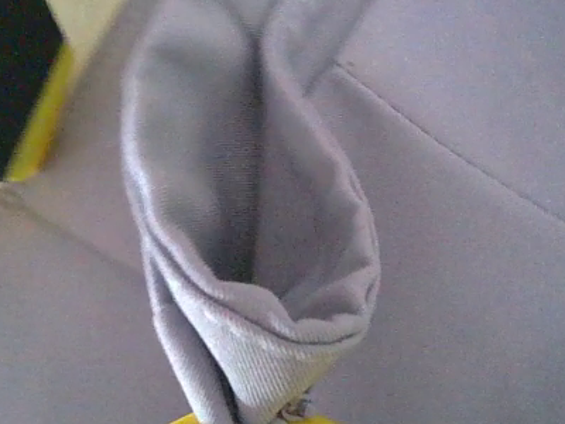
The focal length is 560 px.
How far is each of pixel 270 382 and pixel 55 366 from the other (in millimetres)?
97

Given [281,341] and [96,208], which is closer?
[281,341]

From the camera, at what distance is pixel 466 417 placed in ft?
0.472

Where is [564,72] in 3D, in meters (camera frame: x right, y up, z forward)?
(0.074, 0.036, 0.152)

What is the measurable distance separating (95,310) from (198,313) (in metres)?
0.086

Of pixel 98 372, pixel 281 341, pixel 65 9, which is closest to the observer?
pixel 281 341

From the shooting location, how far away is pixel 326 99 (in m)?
0.156

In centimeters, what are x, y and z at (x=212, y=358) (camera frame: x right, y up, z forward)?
(-0.9, -2.0, 7.4)

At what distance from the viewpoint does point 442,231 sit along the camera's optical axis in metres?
0.150

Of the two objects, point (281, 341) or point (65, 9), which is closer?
point (281, 341)

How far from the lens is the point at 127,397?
141 millimetres

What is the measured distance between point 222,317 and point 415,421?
0.095m

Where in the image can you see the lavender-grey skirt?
(266,259)

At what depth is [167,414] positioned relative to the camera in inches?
5.48

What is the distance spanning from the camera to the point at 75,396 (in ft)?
0.467

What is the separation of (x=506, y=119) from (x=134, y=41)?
105mm

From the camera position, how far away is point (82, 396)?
142 mm

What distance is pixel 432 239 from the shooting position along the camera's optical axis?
5.92 inches
